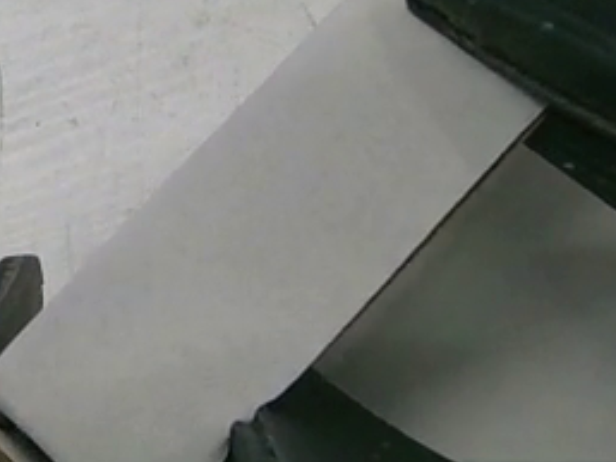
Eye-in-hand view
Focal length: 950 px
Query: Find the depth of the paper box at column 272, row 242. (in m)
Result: roughly 0.105 meters
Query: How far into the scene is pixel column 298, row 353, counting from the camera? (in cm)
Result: roughly 10.1 centimeters
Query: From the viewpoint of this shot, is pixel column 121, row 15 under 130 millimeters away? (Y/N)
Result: N
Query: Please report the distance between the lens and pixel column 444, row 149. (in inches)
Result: roughly 4.2 inches
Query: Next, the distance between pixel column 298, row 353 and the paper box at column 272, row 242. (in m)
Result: roughly 0.013 meters
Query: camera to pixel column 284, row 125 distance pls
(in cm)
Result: roughly 11.0 centimeters
